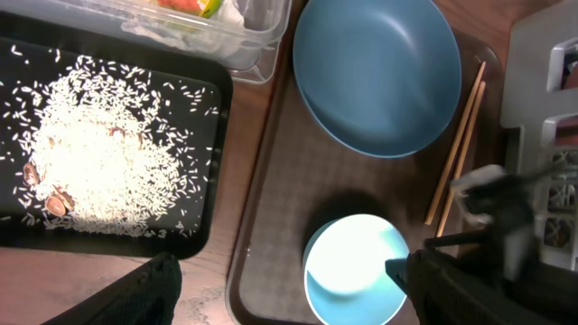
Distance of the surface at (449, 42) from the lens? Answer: I'd estimate 340 mm.
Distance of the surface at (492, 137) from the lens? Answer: I'd estimate 405 mm.
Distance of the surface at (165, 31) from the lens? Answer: I'd estimate 255 mm.
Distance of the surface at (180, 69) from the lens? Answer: I'd estimate 298 mm.
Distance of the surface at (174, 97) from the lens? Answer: I'd estimate 305 mm.
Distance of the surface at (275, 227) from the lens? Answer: I'd estimate 325 mm.
